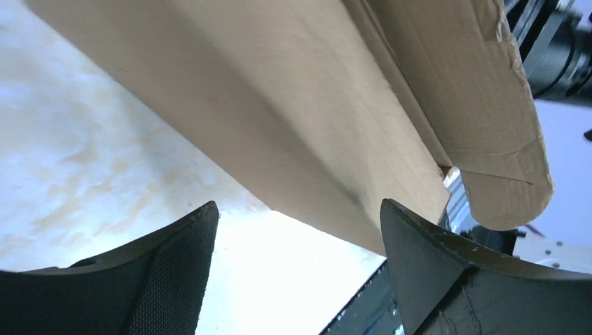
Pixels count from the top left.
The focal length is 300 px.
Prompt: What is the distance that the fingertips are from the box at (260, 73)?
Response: 6.5cm

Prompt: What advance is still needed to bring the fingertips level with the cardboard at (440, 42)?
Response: 4.9cm

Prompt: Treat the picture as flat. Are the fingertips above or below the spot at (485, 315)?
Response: above

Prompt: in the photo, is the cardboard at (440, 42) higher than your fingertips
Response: yes

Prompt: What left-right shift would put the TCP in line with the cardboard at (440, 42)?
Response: right: 6.3cm

